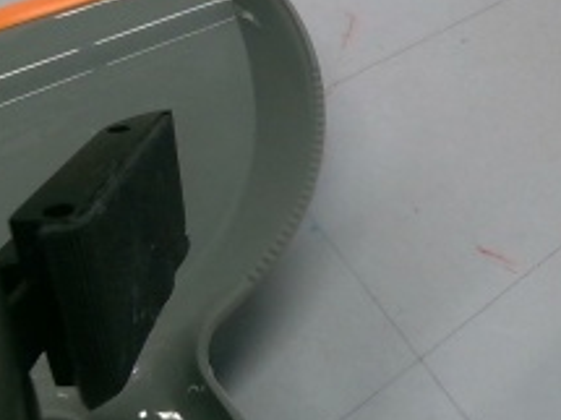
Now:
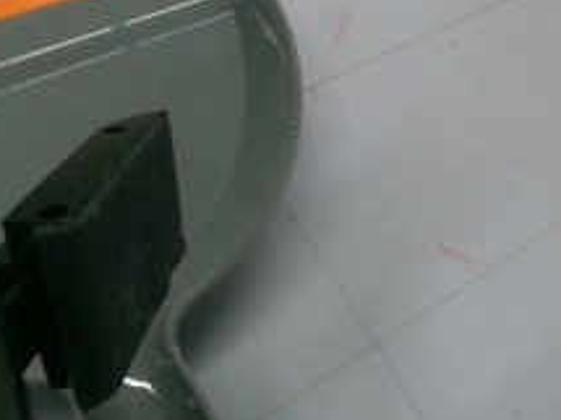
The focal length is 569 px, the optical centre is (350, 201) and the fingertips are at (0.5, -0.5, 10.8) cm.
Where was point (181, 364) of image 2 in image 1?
[216, 387]
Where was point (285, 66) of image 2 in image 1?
[298, 67]
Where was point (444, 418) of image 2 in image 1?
out of view
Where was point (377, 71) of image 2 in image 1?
[391, 71]
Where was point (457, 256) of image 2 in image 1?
[496, 257]
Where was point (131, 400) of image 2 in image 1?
out of view
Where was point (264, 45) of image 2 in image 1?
[274, 48]
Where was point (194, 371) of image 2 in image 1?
[230, 394]
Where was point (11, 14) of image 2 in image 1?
out of view
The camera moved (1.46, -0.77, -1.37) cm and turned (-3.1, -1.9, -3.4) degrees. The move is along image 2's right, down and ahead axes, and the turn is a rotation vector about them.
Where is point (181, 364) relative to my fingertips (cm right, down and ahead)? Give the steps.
In image 1: (216, 387)
Lens distortion: small
Corrected for the turn = (216, 387) rotated by (3.1, 1.9, 3.4) degrees = (228, 345)
Parallax in x = 228 - 181 = 47 px
Pixels from centre = 228 - 350 = -122 px
Depth = (focal length * move right - pixels from centre * move ahead) / parallax = (569 * 1.46 - (-122) * (-1.37)) / 47 = (830.74 - 167.14) / 47 = 663.6 / 47 = 14.1 cm
Right of the camera = (x - centre x) * depth / focal length = (181 - 350) * 14.1 / 569 = -4.2 cm
Down from the camera = (y - centre y) * depth / focal length = (364 - 201) * 14.1 / 569 = 4.0 cm
From the fingertips = (right, down, depth) - fingertips = (-4.2, 4.0, 14.1) - (0.5, -0.5, 10.8) = (-4.7, 4.5, 3.3) cm
Between the fingers? no
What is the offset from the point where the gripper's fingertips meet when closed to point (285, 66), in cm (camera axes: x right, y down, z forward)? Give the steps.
In image 1: (298, 67)
Lens distortion: small
Corrected for the turn = (298, 67) rotated by (3.1, 1.9, 3.4) degrees = (325, 32)
Parallax in x = 325 - 285 = 40 px
Pixels from centre = 325 - 350 = -25 px
Depth = (focal length * move right - pixels from centre * move ahead) / parallax = (569 * 1.46 - (-25) * (-1.37)) / 40 = (830.74 - 34.25) / 40 = 796.49 / 40 = 19.9 cm
Right of the camera = (x - centre x) * depth / focal length = (285 - 350) * 19.9 / 569 = -2.3 cm
Down from the camera = (y - centre y) * depth / focal length = (66 - 201) * 19.9 / 569 = -4.7 cm
From the fingertips = (right, down, depth) - fingertips = (-2.3, -4.7, 19.9) - (0.5, -0.5, 10.8) = (-2.8, -4.2, 9.1) cm
Between the fingers? no
